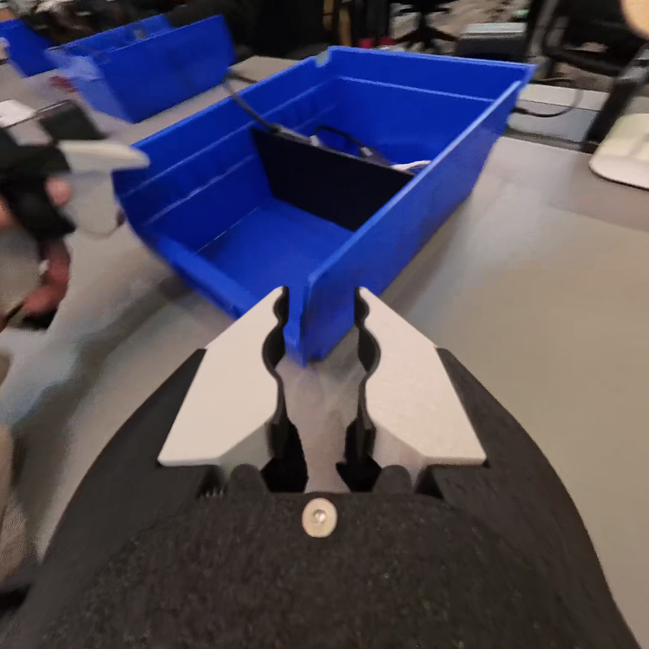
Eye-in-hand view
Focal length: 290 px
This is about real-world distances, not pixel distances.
- Judging from the image, how far is the spot at 612,34 from the spot at 289,32?
- About 1119 mm.
- I'd like the distance from the camera to the spot at 289,32.
- About 886 mm.
- Compute the norm of the vector from the spot at 73,471 to the spot at 87,390.
- About 59 mm.
